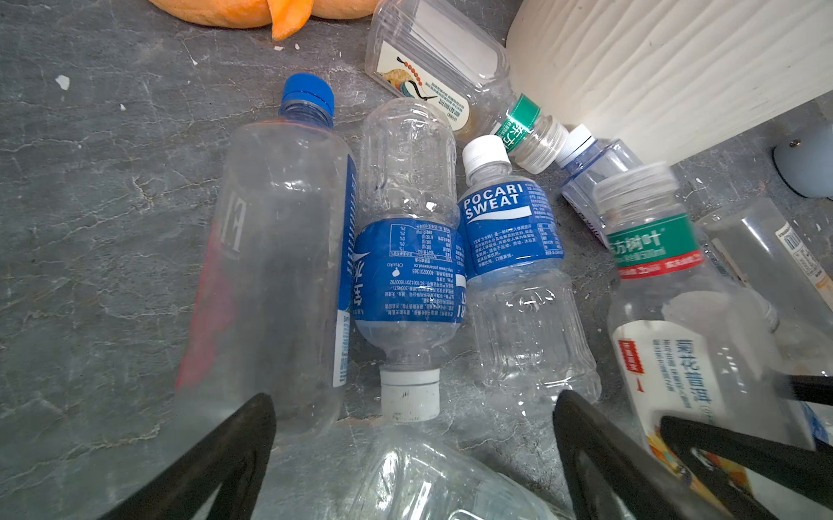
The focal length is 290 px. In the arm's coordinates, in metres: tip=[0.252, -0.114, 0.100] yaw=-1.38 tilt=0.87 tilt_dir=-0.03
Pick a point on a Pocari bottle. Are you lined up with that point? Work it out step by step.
Pocari bottle: pixel (270, 323)
Spot straight below the gripper: (386, 399)
Gap right in the image ≈ -0.052 m
Gap up in the image ≈ 0.029 m
Image right, in the arm's axes = (cos(yaw), sin(yaw)) = (cos(-1.38), sin(-1.38)) = (0.190, -0.982)
Image up, in the arm's axes = (-sin(yaw), cos(yaw)) = (0.982, 0.190)
Move = gap right · image right + gap up · image up = -0.052 · (0.190, -0.982) + 0.029 · (0.982, 0.190) = (0.019, 0.057) m
New position = tip + move = (0.252, -0.114) + (0.019, 0.057) = (0.271, -0.057) m
Length of the move = √(0.019² + 0.057²) = 0.060 m
Lined up (within 0.02 m)? 0.060 ≥ 0.02, so no
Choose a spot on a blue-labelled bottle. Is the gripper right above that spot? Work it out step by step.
Blue-labelled bottle: pixel (536, 358)
Spot straight below the gripper: (386, 399)
Gap right in the image ≈ 0.076 m
Gap up in the image ≈ 0.017 m
Image right, in the arm's axes = (cos(yaw), sin(yaw)) = (cos(-1.38), sin(-1.38)) = (0.190, -0.982)
Image up, in the arm's axes = (-sin(yaw), cos(yaw)) = (0.982, 0.190)
Move = gap right · image right + gap up · image up = 0.076 · (0.190, -0.982) + 0.017 · (0.982, 0.190) = (0.031, -0.071) m
New position = tip + move = (0.252, -0.114) + (0.031, -0.071) = (0.283, -0.185) m
Length of the move = √(0.031² + (-0.071)²) = 0.077 m
Lined up (within 0.02 m)? 0.077 ≥ 0.02, so no
